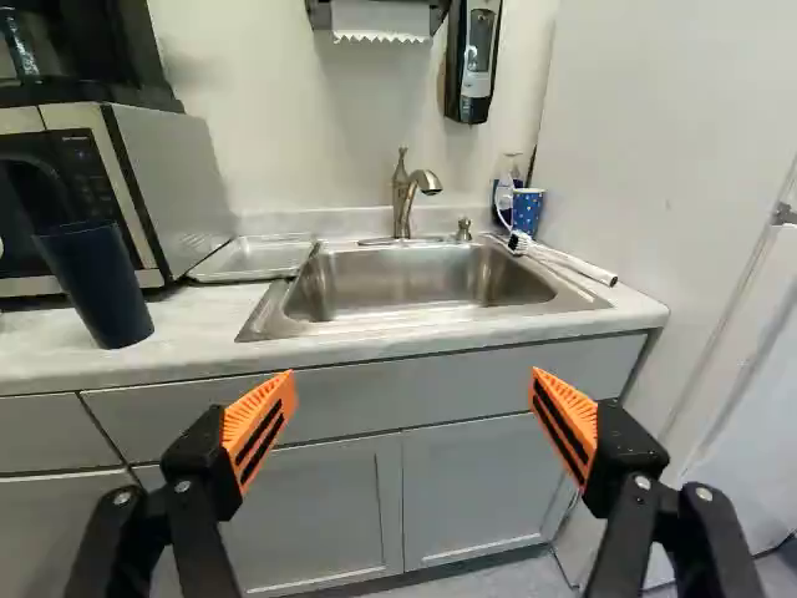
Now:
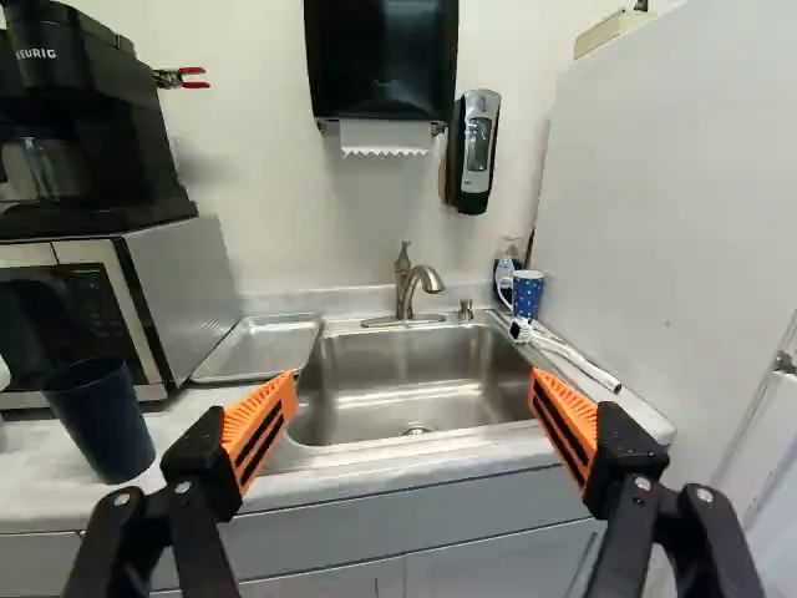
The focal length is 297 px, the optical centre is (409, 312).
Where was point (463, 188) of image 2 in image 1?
[464, 92]
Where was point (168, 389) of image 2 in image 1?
[165, 278]
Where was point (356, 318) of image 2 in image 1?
[353, 239]
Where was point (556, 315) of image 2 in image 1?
[555, 233]
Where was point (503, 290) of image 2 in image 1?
[503, 212]
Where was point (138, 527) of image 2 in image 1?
on the gripper
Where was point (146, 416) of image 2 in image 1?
[145, 301]
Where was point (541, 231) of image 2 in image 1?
[543, 143]
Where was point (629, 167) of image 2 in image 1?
[636, 49]
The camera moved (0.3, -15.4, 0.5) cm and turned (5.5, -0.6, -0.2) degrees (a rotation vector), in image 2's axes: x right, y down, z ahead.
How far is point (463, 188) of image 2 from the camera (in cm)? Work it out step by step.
Match in image 1: (464, 92)
Lens distortion: small
Without the rotation = (464, 92) rotated by (-5.5, 0.6, 0.2) degrees = (464, 133)
Parallax in y = 133 − 188 = -55 px
Pixels from centre = 133 − 312 = -179 px
Depth = (focal length × move down − pixels from centre × move ahead) / parallax = (297 × (-15.4) − (-179) × 0.5) / (-55) = (-4573.8 − (-89.5)) / (-55) = -4484.3 / (-55) = 81.5 cm
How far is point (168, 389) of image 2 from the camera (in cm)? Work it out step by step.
Match in image 1: (165, 278)
Lens distortion: small
Without the rotation = (165, 278) rotated by (-5.5, 0.6, 0.2) degrees = (172, 306)
Parallax in y = 306 − 389 = -83 px
Pixels from centre = 306 − 312 = -6 px
Depth = (focal length × move down − pixels from centre × move ahead) / parallax = (297 × (-15.4) − (-6) × 0.5) / (-83) = (-4573.8 − (-3)) / (-83) = -4570.8 / (-83) = 55.1 cm
